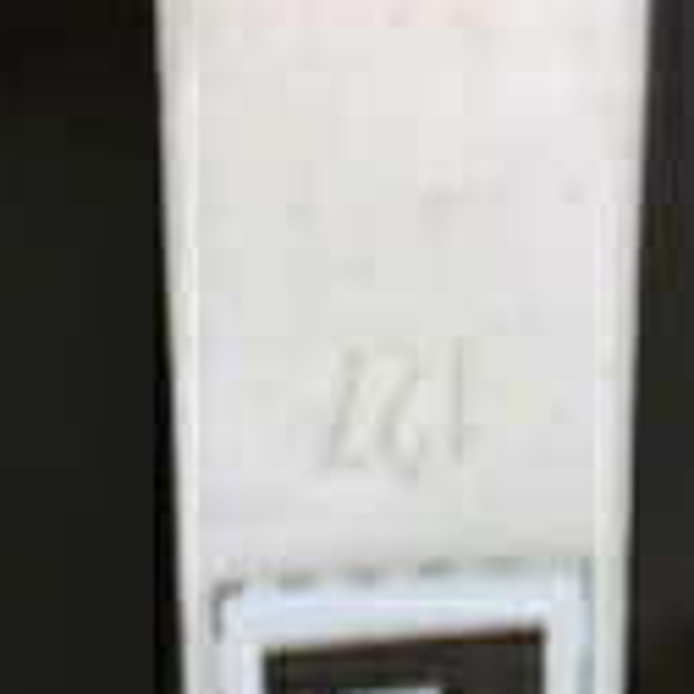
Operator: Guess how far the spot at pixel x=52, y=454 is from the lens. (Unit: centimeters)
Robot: 12.8 cm
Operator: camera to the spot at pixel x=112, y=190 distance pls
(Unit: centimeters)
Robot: 12.1 cm
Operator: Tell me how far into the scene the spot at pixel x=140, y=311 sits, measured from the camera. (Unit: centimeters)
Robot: 12.3 cm
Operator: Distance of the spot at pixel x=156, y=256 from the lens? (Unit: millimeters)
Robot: 122 mm
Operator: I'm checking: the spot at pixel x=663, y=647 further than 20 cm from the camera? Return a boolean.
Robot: false
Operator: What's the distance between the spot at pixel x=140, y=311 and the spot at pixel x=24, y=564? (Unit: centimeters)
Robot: 3.0 cm
